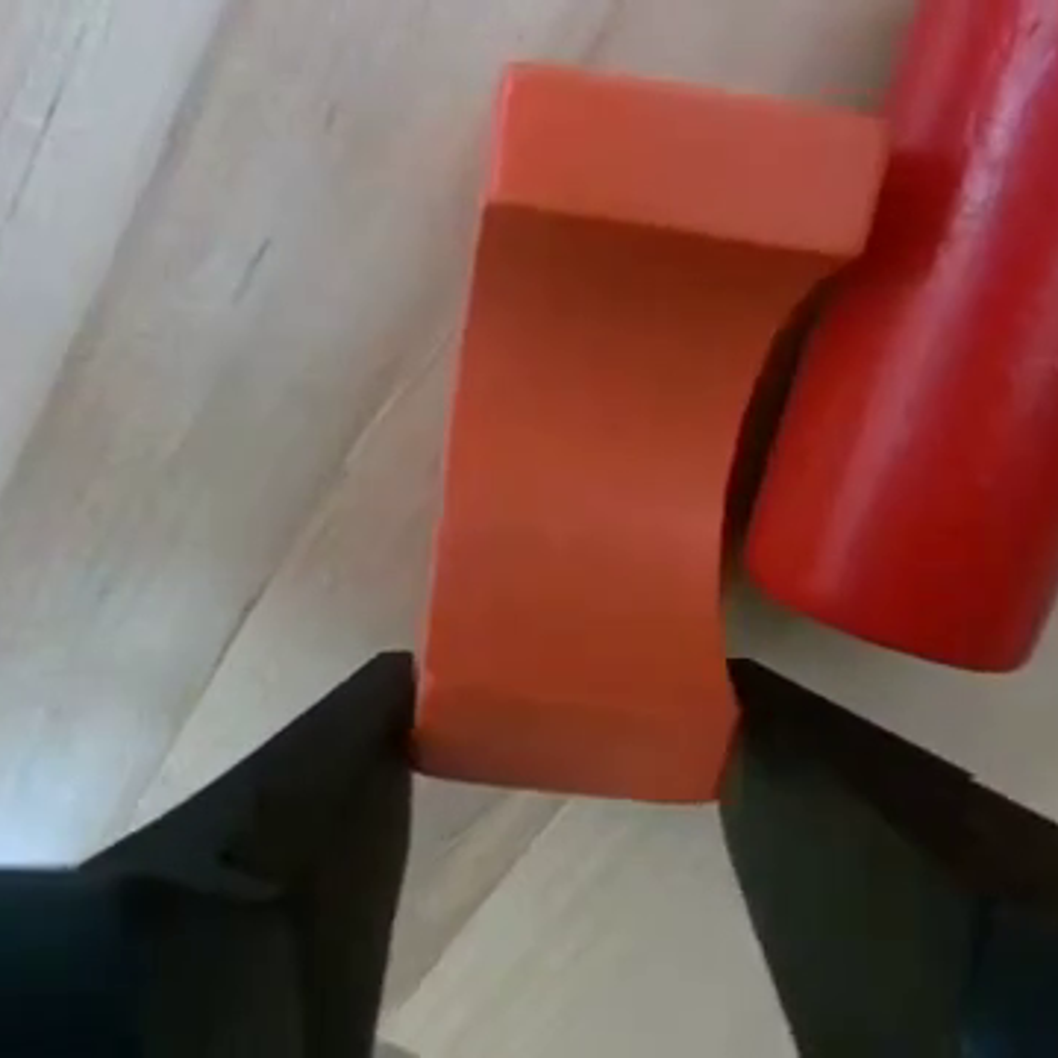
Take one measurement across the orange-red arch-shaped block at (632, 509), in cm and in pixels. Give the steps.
Real span ≈ 6.3 cm
Edges: (590, 793), (695, 90)
Span in the image = √((695 - 590)² + (793 - 90)²) = 711 px
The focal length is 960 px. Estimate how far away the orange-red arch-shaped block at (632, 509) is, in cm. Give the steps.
Depth = focal length · real span / span in the image = 960 · 6.3 / 711 = 8.5 cm
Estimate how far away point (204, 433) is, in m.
0.11
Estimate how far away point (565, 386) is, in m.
0.09
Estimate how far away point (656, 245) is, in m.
0.08
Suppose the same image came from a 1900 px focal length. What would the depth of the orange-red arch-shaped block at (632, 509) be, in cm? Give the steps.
Depth = focal length · real span / span in the image = 1900 · 6.3 / 711 = 16.8 cm
